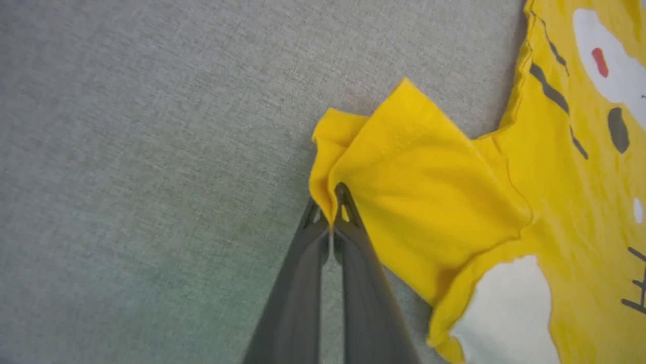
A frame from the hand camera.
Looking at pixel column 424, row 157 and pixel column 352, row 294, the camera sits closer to pixel column 352, row 294.
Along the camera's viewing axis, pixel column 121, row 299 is 95 millimetres out.
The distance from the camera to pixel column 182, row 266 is 100 millimetres.
